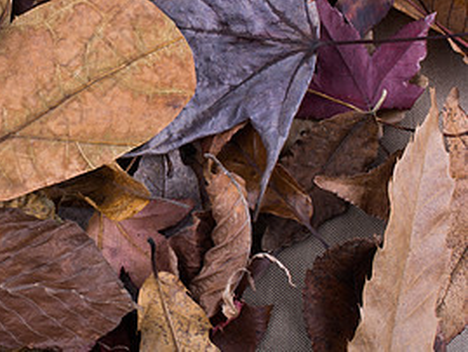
The z-distance from the camera to the spot at pixel (141, 237) is 0.327m.
The small brown leaf fragment located at (223, 241) has a depth from the camera of 0.315m.
The dark gray leaf located at (246, 28) and the small brown leaf fragment located at (223, 241) sit about 0.063m from each other.
A straight line from the spot at pixel (105, 16) to the spot at pixel (117, 25) would be 0.004m long.
The direct distance between the spot at pixel (331, 176) and the spot at pixel (141, 237) works out to 0.060m.
